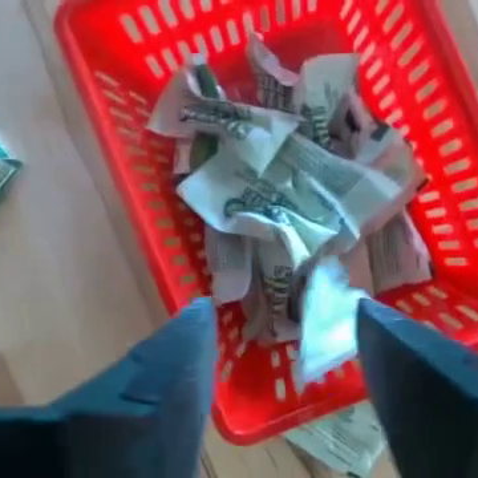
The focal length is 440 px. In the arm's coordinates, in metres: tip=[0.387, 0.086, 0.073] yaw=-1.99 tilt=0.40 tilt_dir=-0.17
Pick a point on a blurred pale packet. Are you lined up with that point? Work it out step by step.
Blurred pale packet: at (329, 287)
Spot straight below the gripper: (292, 295)
Error right in the picture ≈ 0.014 m
Error up in the picture ≈ 0.004 m
Picture right, in the arm's axes = (cos(yaw), sin(yaw)) = (cos(-1.99), sin(-1.99)) = (-0.407, -0.913)
Picture up, in the arm's axes = (-sin(yaw), cos(yaw)) = (0.913, -0.407)
Move = error right × picture right + error up × picture up = 0.014 × (-0.407, -0.913) + 0.004 × (0.913, -0.407) = (-0.002, -0.014) m
New position = tip + move = (0.387, 0.086) + (-0.002, -0.014) = (0.385, 0.072) m
Distance to move = √((-0.002)² + (-0.014)²) = 0.014 m
Lined up (within 0.02 m)? 0.014 < 0.02, so yes
